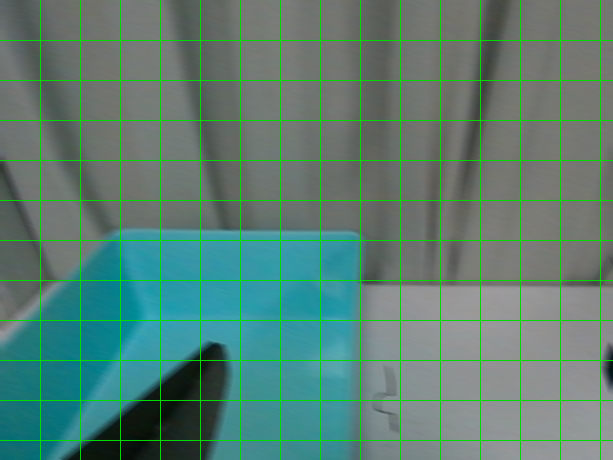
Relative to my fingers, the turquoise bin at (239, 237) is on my left.
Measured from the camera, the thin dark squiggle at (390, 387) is 42.8 centimeters away.
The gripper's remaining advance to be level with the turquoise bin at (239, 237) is 31.8 centimeters.
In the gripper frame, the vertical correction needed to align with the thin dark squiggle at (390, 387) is 25.5 centimeters down.
